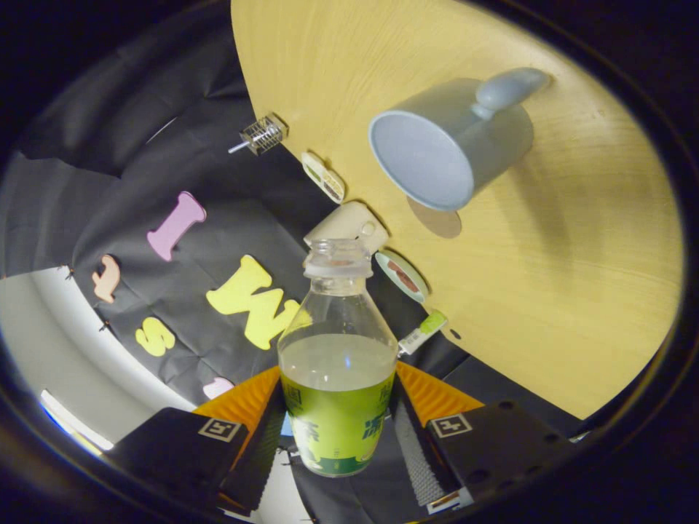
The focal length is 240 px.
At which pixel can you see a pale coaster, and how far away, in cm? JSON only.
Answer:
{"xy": [348, 224], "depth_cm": 49.4}

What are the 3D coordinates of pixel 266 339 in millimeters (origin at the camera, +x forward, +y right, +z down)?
(869, -338, 363)

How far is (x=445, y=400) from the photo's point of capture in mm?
80

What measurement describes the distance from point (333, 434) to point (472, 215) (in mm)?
304

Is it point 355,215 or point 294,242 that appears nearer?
point 355,215

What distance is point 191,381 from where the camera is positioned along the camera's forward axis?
2.781ft

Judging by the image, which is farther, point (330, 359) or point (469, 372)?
point (469, 372)

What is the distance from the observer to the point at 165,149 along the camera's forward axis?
0.594 metres

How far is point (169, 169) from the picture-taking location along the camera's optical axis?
63.2 centimetres

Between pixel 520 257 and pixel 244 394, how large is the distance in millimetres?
322

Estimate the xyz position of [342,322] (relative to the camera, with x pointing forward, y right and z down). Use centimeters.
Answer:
(9.5, -0.3, 2.9)

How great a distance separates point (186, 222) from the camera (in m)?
0.707

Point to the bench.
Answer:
[594, 291]

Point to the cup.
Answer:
(448, 145)

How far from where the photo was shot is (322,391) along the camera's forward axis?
0.273 feet

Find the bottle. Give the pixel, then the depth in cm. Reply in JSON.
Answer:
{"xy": [338, 364], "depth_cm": 8.6}

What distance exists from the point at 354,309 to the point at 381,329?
17 millimetres

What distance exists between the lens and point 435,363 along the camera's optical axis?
937 mm

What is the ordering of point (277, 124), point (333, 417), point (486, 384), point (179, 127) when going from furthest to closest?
point (486, 384), point (179, 127), point (277, 124), point (333, 417)

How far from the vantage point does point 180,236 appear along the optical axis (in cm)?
71.8
